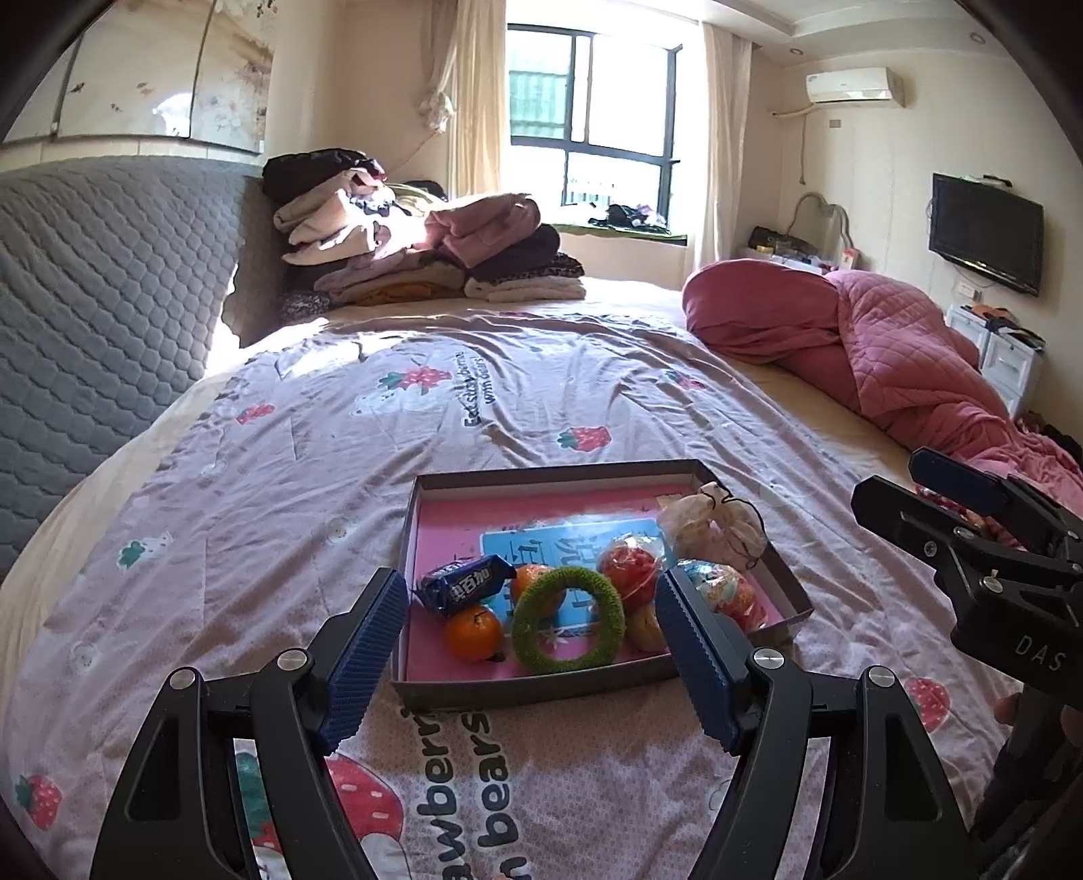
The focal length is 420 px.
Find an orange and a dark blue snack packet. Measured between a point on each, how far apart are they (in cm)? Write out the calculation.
Orange: at (472, 633), depth ≈ 25.0 cm
Dark blue snack packet: at (457, 585), depth ≈ 26.1 cm
Gap in the image plane ≈ 3.2 cm
Depth gap = 26.1 − 25.0 = 1.1 cm
Total distance = √(gap in the image plane² + depth gap²) = √(3.2² + 1.1²) = 3.4 cm
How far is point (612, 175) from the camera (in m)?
2.901
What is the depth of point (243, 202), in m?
0.839
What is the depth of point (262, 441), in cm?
47.3
